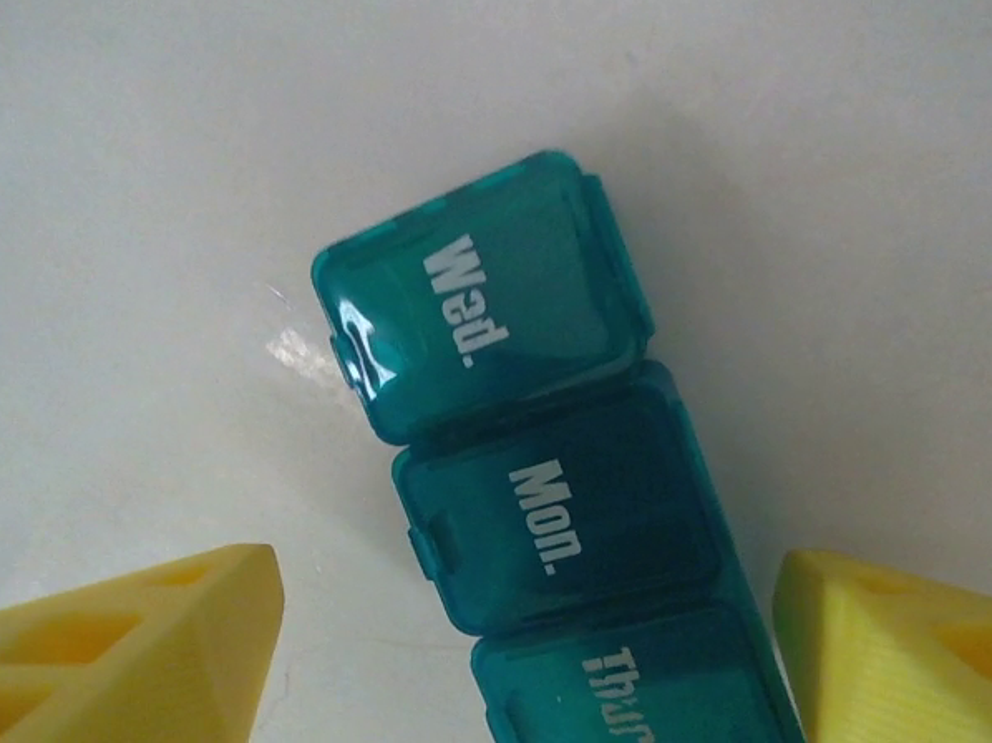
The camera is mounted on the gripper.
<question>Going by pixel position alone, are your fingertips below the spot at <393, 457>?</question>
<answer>yes</answer>
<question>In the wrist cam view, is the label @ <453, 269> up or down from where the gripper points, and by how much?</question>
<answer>up 1.7 inches</answer>
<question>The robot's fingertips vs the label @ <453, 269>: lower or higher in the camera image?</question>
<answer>lower</answer>
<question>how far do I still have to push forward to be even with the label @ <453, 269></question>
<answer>0.4 inches</answer>
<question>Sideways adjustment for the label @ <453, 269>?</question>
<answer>left 0.4 inches</answer>
